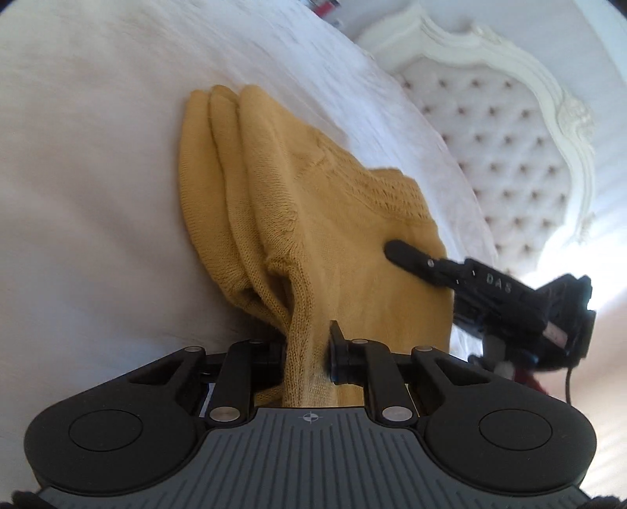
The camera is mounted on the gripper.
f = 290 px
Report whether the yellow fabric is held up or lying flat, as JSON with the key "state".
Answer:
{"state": "held up"}
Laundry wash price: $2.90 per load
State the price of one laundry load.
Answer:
$2.90 per load
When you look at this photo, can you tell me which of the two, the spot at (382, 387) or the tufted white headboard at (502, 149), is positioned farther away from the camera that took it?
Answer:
the tufted white headboard at (502, 149)
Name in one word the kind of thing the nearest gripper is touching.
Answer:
Clothing
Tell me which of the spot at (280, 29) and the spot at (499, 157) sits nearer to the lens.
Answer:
the spot at (280, 29)
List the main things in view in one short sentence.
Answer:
A yellow knit garment, a bed with white bedding, a tufted headboard and two black grippers are in view.
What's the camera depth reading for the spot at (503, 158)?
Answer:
1135 millimetres
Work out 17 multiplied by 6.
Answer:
It is 102
